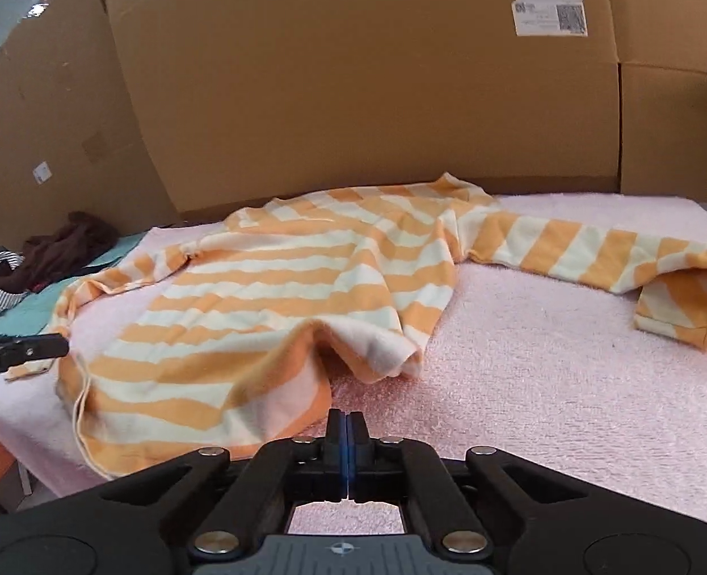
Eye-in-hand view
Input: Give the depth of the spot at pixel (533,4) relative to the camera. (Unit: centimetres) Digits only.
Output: 34.0
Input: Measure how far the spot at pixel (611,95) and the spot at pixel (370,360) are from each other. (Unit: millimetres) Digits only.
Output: 406
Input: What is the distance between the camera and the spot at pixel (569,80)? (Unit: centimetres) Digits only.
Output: 37.6
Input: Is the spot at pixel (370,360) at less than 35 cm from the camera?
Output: yes
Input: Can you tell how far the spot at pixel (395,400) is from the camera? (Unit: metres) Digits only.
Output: 0.238
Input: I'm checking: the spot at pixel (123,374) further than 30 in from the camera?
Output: no
